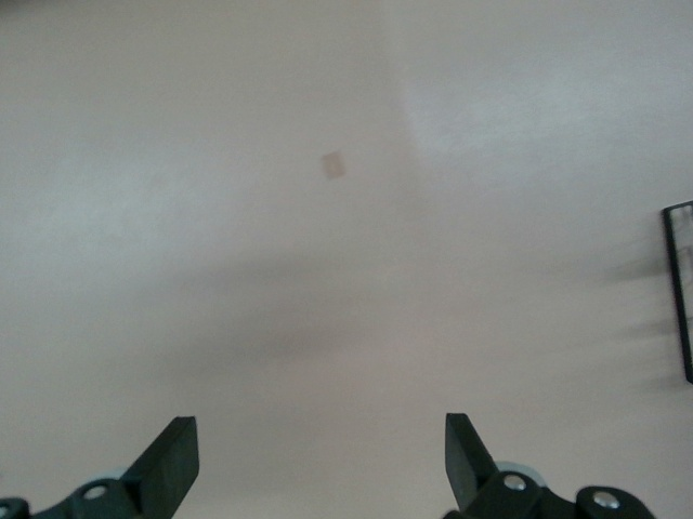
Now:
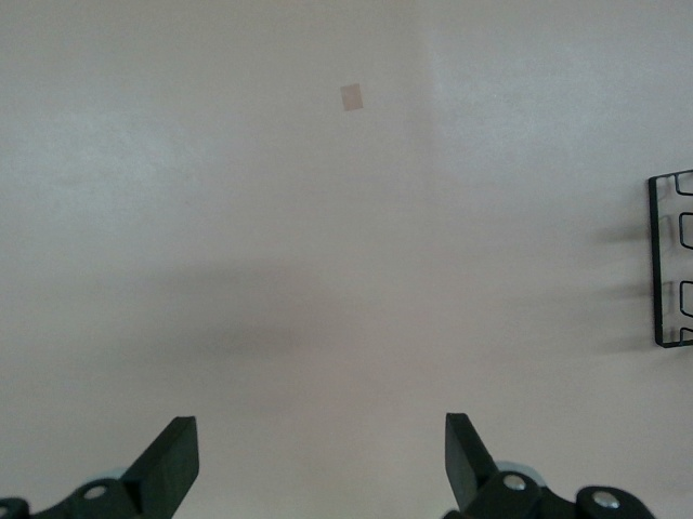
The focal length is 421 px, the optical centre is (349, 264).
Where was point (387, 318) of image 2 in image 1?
[396, 380]
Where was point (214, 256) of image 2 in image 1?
[218, 335]
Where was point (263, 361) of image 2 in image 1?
[278, 432]
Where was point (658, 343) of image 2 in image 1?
[690, 380]
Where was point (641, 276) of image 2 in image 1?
[663, 312]
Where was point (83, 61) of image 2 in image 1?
[73, 163]
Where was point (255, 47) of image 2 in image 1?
[232, 128]
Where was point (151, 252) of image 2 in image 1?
[157, 336]
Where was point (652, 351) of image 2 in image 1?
[684, 389]
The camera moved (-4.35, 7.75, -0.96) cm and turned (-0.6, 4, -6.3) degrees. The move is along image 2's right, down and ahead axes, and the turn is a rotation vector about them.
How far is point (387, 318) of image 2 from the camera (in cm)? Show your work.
Same point in image 1: (396, 380)
Lens distortion: small
Corrected for the turn = (396, 380) rotated by (0.6, -4, 6.3) degrees = (354, 378)
Parallax in y = 378 - 318 = 60 px
Pixels from centre = 378 - 264 = 114 px
Depth = (focal length * move down - pixels from centre * move ahead) / parallax = (421 * 7.75 - 114 * (-0.96)) / 60 = (3262.75 - (-109.44)) / 60 = 3372.19 / 60 = 56.2 cm
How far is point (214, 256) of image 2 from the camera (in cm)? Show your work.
Same point in image 1: (218, 335)
Lens distortion: small
Corrected for the turn = (218, 335) rotated by (0.6, -4, 6.3) degrees = (178, 315)
Parallax in y = 315 - 256 = 59 px
Pixels from centre = 315 - 264 = 51 px
Depth = (focal length * move down - pixels from centre * move ahead) / parallax = (421 * 7.75 - 51 * (-0.96)) / 59 = (3262.75 - (-48.96)) / 59 = 3311.71 / 59 = 56.1 cm
